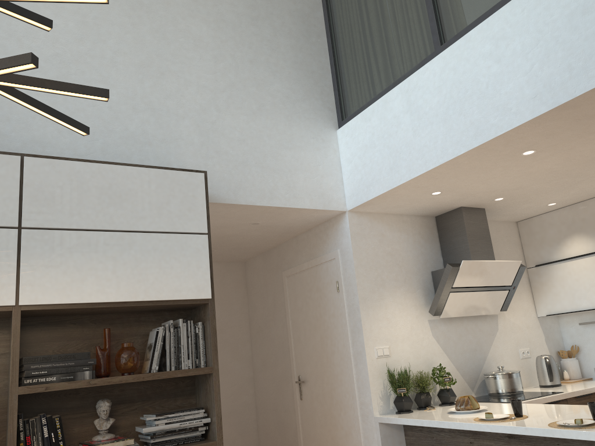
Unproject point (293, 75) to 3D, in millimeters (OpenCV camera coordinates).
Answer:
(-31, -1205, 4214)

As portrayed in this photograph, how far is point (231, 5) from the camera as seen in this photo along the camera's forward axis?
4089 mm

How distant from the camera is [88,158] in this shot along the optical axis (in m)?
3.20

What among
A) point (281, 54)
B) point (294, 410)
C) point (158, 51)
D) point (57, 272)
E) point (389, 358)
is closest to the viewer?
point (57, 272)

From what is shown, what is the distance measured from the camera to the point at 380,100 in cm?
381

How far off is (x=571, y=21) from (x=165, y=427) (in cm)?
294

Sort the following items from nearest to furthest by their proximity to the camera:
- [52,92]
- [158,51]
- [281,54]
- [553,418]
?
1. [52,92]
2. [553,418]
3. [158,51]
4. [281,54]

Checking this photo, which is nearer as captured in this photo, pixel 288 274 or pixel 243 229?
pixel 243 229

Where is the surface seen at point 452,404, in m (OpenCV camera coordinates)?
(1.17, 1.37, 3.88)

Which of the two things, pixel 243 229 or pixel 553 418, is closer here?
pixel 553 418

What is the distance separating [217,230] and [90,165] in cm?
156

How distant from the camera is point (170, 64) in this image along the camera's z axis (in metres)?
3.67

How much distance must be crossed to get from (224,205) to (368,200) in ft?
3.53

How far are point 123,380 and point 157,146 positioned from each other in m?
1.54

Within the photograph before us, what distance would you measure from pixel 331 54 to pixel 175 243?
2369 millimetres

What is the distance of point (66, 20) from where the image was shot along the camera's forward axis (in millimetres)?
3371

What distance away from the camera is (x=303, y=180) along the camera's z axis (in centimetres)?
397

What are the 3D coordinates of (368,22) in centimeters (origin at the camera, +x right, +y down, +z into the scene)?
(56, -158, 405)

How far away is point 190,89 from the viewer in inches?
145

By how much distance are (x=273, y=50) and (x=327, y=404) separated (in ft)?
9.60

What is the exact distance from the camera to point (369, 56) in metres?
4.02

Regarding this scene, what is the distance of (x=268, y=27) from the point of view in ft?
13.8
